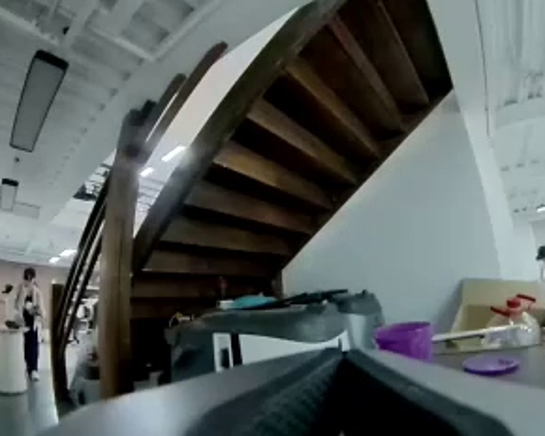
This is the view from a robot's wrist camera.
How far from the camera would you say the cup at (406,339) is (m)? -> 0.603m
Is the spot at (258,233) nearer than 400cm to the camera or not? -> yep
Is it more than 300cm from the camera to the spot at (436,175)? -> nope
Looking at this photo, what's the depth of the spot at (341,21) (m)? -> 1.165m
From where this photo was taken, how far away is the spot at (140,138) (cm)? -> 173.6cm
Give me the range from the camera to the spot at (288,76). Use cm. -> 120.0cm
